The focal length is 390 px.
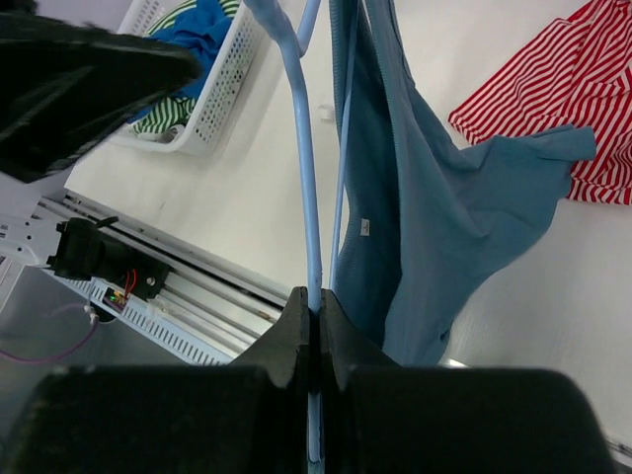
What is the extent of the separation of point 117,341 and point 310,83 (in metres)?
0.54

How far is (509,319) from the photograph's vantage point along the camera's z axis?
17.65 inches

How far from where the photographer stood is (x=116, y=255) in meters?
0.63

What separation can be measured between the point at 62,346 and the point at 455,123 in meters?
0.75

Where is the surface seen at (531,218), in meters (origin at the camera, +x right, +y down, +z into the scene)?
(0.249, -0.027, 0.451)

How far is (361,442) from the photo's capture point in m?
0.03

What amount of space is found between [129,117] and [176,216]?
540 millimetres

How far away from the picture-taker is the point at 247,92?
68.6 cm

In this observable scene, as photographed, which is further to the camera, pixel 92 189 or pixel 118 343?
pixel 92 189

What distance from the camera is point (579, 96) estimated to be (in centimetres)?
46.7

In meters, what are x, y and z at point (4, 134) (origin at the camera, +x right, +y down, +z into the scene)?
(-0.119, -0.040, 0.144)

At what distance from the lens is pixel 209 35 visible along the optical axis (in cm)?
60.4

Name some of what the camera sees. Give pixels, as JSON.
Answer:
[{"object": "blue hanger", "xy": [308, 197]}]

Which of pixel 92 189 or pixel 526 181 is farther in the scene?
pixel 92 189

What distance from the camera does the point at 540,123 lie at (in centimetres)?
47.5

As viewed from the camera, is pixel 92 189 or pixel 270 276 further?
pixel 92 189

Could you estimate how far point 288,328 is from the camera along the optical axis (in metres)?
0.10

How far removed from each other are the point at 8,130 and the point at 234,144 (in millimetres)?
536
